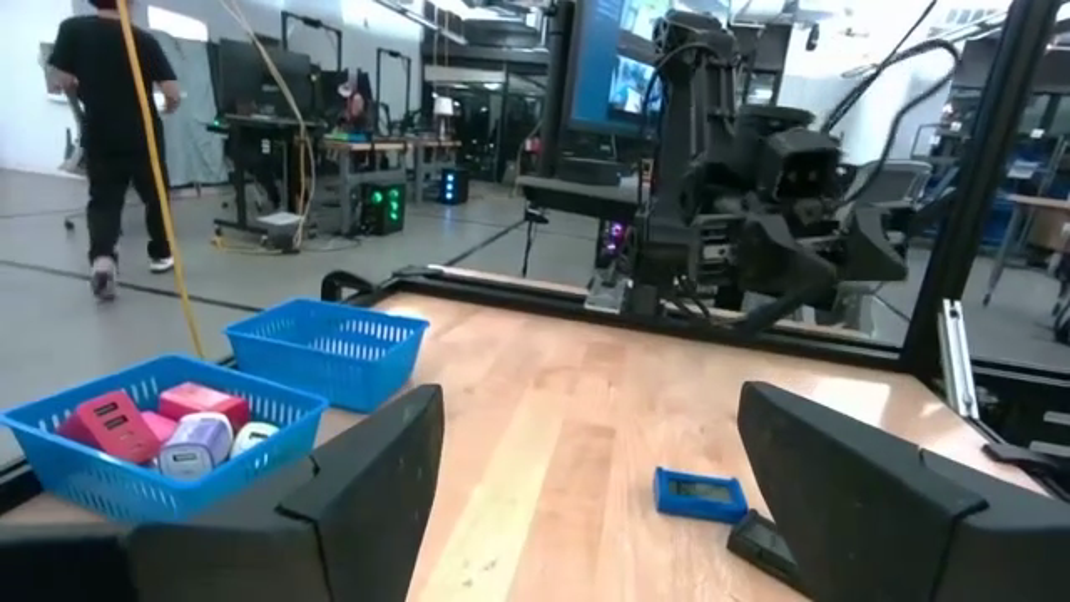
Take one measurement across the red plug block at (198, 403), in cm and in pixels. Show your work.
Real size ≈ 5.9 cm
Endpoints: (160, 397), (249, 413)
Size in the image = √((249 - 160)² + (413 - 397)²) = 90 px
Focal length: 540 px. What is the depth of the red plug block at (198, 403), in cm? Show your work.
Depth = focal length · real size / size in the image = 540 · 5.9 / 90 = 35.4 cm
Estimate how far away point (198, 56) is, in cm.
412.6
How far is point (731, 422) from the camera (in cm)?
52.3
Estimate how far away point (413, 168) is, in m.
4.826
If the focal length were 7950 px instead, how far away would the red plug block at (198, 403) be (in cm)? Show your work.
Depth = focal length · real size / size in the image = 7950 · 5.9 / 90 = 521.2 cm
